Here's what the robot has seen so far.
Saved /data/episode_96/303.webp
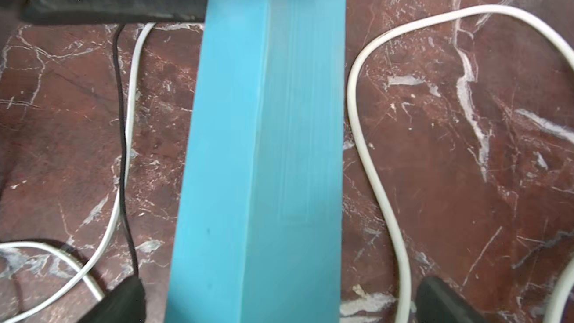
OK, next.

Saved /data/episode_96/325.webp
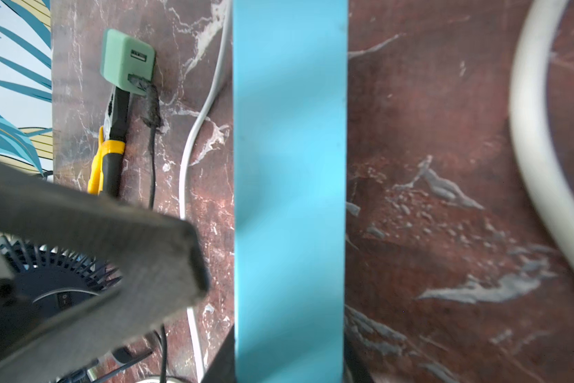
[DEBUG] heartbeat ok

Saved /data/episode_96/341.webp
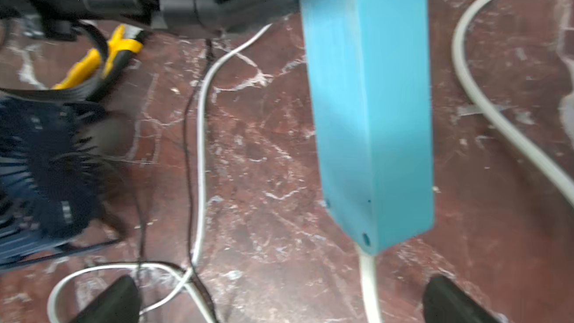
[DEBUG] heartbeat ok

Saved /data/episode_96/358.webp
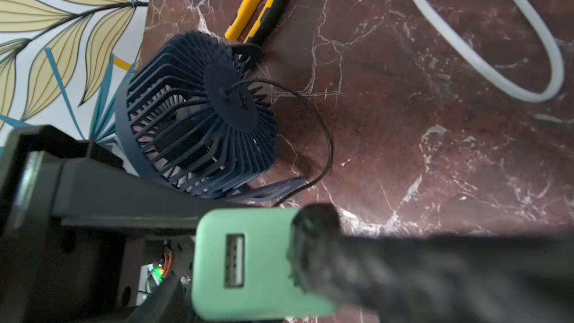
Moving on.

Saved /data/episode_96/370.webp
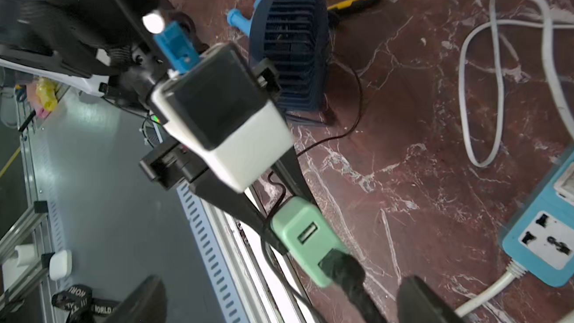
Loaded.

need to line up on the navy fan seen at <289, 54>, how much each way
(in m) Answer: 0.008 m to the right and 0.007 m up in the gripper's own frame.
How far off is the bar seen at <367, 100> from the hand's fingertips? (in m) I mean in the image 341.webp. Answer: Something like 0.067 m.
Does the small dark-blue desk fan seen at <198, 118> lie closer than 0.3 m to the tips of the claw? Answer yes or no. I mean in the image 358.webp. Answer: yes
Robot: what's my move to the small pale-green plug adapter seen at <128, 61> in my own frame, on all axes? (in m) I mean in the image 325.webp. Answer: 0.134 m to the left, 0.098 m up and 0.157 m forward in the hand's frame.
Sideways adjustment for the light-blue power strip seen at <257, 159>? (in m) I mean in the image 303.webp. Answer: 0.007 m to the left or so.
